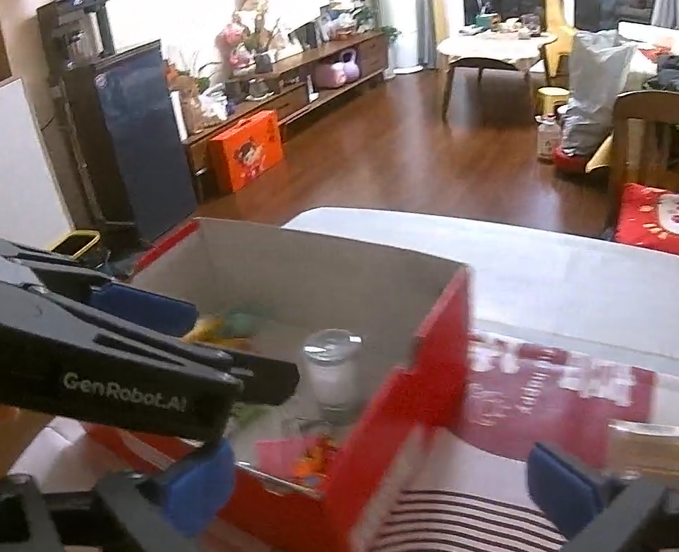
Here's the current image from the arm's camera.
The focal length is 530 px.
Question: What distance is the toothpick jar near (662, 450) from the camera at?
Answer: Around 28 cm

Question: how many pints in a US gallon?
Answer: 8 pints

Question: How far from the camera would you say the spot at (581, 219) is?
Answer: Around 209 cm

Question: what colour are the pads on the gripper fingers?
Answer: dark blue

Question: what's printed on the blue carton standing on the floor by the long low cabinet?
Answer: The carton by the cabinet is orange-red, not blue, and it has a cartoon child figure on it.

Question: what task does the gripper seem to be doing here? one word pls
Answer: Sorting

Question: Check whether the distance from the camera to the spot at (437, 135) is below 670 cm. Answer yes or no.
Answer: Yes

